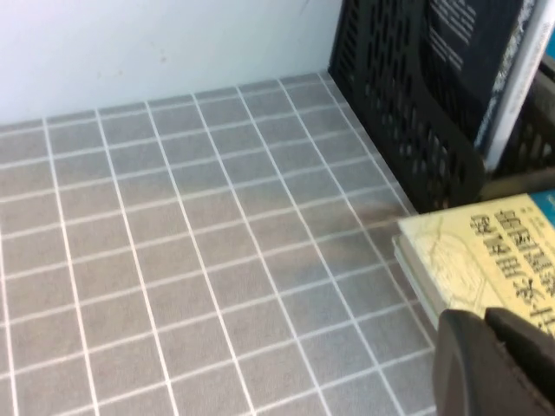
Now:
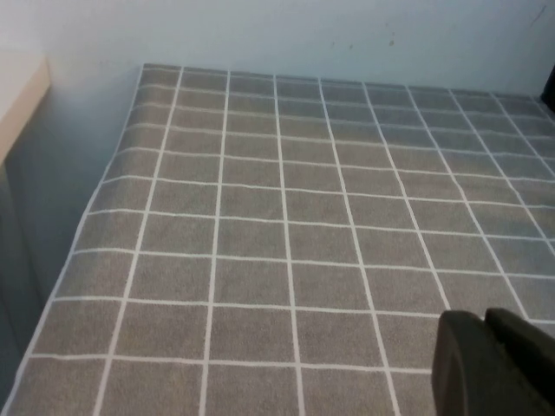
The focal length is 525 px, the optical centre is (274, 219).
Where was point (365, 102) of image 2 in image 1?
[152, 135]
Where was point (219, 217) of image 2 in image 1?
[14, 372]
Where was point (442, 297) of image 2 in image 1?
[244, 391]
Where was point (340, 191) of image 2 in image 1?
[136, 285]
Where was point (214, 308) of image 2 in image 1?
out of view
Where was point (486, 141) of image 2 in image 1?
[277, 159]
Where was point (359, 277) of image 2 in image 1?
[167, 398]
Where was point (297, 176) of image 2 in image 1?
[91, 277]
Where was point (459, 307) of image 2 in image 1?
[259, 398]
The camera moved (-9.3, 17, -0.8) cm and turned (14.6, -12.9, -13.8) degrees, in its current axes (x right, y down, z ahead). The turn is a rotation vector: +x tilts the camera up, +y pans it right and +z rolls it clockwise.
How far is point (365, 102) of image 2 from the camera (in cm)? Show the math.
Match in image 1: (152, 135)
Lens distortion: small
Without the rotation = (152, 135) rotated by (-14.6, 12.9, 13.8) degrees = (279, 258)
Shift in y = 258 - 102 = 156 px
Pixels from centre = 258 - 219 = 39 px
Depth = (focal length · move down - pixels from centre · move ahead) / shift = (525 · 17 - 39 · (-0.8)) / 156 = (8925 - (-31.2)) / 156 = 8956.2 / 156 = 57.4 cm
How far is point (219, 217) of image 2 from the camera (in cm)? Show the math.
Match in image 1: (14, 372)
Lens distortion: small
Without the rotation = (14, 372) rotated by (-14.6, 12.9, 13.8) degrees = (87, 453)
Shift in y = 453 - 217 = 236 px
Pixels from centre = 453 - 219 = 234 px
Depth = (focal length · move down - pixels from centre · move ahead) / shift = (525 · 17 - 234 · (-0.8)) / 236 = (8925 - (-187.2)) / 236 = 9112.2 / 236 = 38.6 cm
